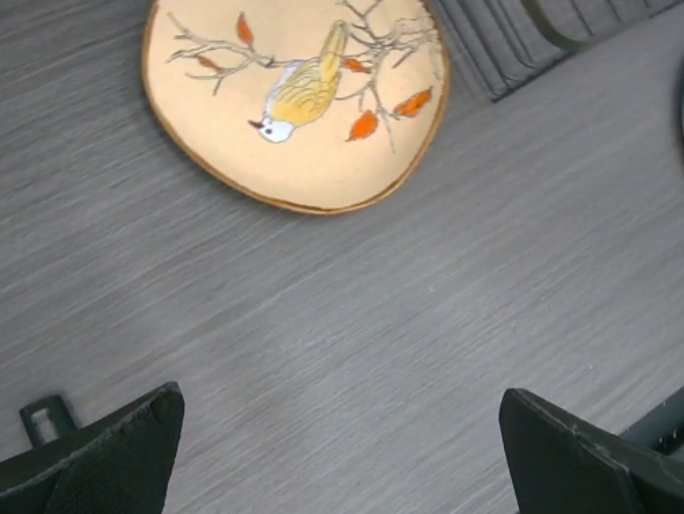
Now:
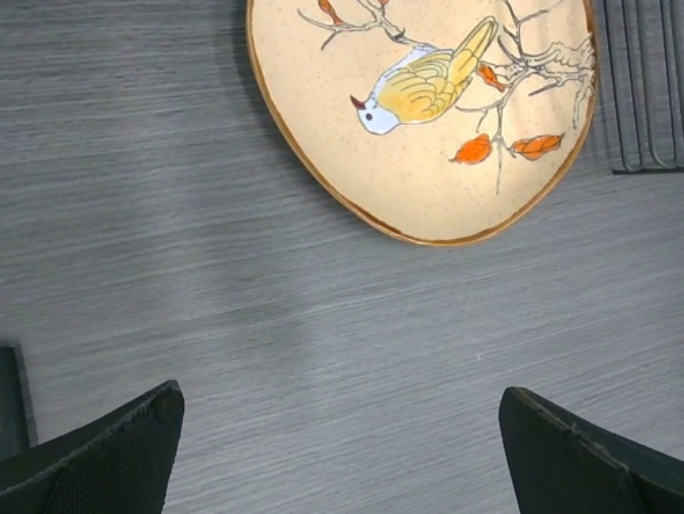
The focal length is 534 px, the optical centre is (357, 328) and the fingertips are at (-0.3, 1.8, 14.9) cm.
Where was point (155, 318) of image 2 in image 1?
[156, 340]
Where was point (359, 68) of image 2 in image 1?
[248, 98]
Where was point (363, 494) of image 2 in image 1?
[374, 431]
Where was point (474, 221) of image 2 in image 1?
[382, 179]
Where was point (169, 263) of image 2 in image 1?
[154, 295]
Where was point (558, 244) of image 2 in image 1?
[467, 176]
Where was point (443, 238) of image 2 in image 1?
[360, 200]
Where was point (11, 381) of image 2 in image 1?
[65, 419]
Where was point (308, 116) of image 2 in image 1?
[220, 147]
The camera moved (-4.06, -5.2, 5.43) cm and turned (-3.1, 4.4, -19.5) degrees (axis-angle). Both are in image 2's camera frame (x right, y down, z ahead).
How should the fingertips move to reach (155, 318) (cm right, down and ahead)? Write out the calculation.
Match in image 1: (156, 340)
Lens distortion: small
With the camera's turn undone = (156, 340) rotated by (3.1, -4.4, 19.5) degrees = (120, 234)
Disparity in y = 234 − 318 = -84 px
Pixels from centre = 234 − 328 = -94 px
Depth = (focal length × move down − pixels from centre × move ahead) / disparity = (534 × (-5.2) − (-94) × 5.43) / (-84) = (-2776.8 − (-510.42)) / (-84) = -2266.38 / (-84) = 27.0 cm
Right of the camera = (x − centre x) × depth / focal length = (155 − 357) × 27.0 / 534 = -10.2 cm
Down from the camera = (y − centre y) × depth / focal length = (318 − 328) × 27.0 / 534 = -0.5 cm
Offset = (right, down, depth) − fingertips = (-10.2, -0.5, 27.0) − (-0.3, 1.8, 14.9) = (-9.9, -2.3, 12.1) cm
Would closing now pinch that exact spot? no
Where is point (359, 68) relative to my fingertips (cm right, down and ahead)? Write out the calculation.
Match in image 1: (248, 98)
Lens distortion: small
With the camera's turn undone = (248, 98) rotated by (3.1, -4.4, 19.5) degrees = (294, 29)
Disparity in x = 294 − 359 = -65 px
Pixels from centre = 294 − 357 = -63 px
Depth = (focal length × move right − pixels from centre × move ahead) / disparity = (534 × (-4.06) − (-63) × 5.43) / (-65) = (-2168.04 − (-342.09)) / (-65) = -1825.95 / (-65) = 28.1 cm
Right of the camera = (x − centre x) × depth / focal length = (359 − 357) × 28.1 / 534 = 0.1 cm
Down from the camera = (y − centre y) × depth / focal length = (68 − 328) × 28.1 / 534 = -13.7 cm
Offset = (right, down, depth) − fingertips = (0.1, -13.7, 28.1) − (-0.3, 1.8, 14.9) = (0.4, -15.5, 13.2) cm
Would closing now pinch that exact spot? no
